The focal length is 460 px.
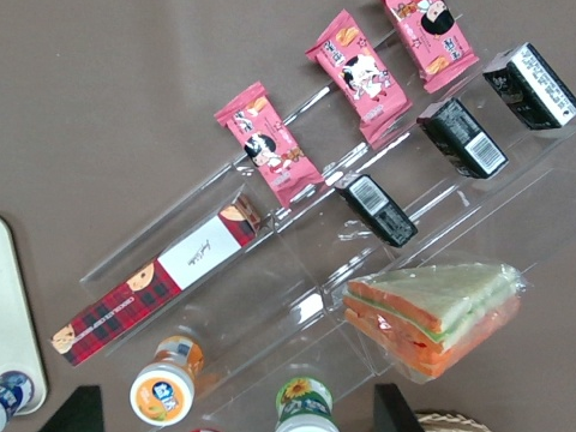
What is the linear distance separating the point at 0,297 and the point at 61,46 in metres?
0.317

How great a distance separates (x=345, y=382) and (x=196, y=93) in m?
0.352

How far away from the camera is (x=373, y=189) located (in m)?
0.404

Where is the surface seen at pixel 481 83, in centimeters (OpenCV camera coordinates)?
(21.6, -14.8, 52.7)

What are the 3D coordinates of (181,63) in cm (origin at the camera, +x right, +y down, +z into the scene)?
(-12.2, -17.5, 52.9)

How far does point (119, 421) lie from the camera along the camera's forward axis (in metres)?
0.586

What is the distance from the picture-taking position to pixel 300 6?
1.706 ft

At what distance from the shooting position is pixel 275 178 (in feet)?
1.574

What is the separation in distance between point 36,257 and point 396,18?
0.494m

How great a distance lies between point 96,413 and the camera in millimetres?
132

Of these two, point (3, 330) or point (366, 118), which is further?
point (3, 330)

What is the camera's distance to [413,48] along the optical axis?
0.462m

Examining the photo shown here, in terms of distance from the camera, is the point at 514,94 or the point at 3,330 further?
the point at 3,330

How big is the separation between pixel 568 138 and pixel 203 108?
36.6 centimetres

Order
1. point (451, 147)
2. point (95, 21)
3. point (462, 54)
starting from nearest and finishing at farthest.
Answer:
point (451, 147), point (462, 54), point (95, 21)

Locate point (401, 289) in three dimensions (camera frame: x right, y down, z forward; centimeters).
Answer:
(8.7, 5.7, 35.7)

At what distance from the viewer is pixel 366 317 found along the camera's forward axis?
0.375 metres

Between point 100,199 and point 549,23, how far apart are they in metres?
0.549

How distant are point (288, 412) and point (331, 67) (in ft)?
1.060

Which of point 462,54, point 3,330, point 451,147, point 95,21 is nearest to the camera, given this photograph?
point 451,147

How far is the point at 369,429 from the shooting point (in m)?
0.589

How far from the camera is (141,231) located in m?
0.553
